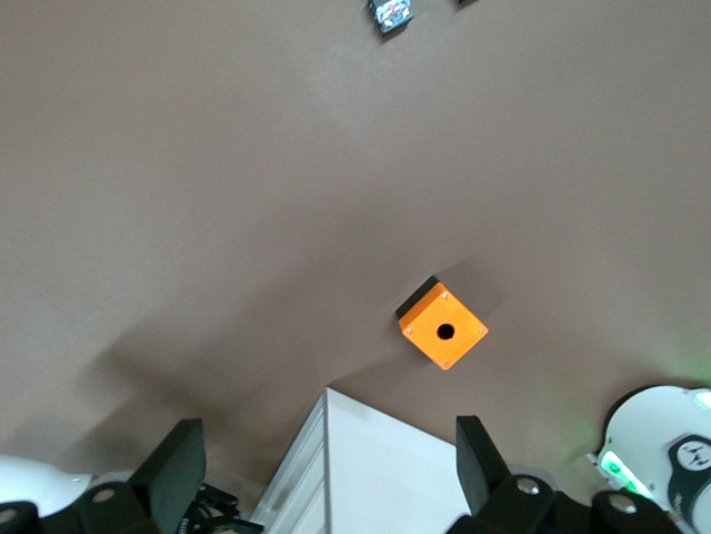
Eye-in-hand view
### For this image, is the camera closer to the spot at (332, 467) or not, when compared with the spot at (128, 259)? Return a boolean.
true

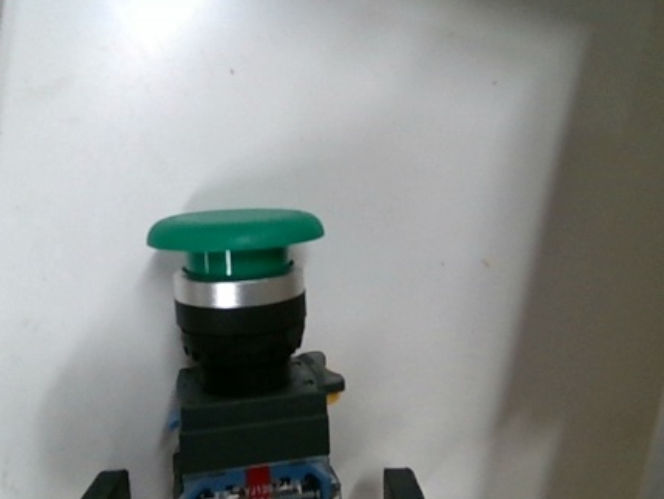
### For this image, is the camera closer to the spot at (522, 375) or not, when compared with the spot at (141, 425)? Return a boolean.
false

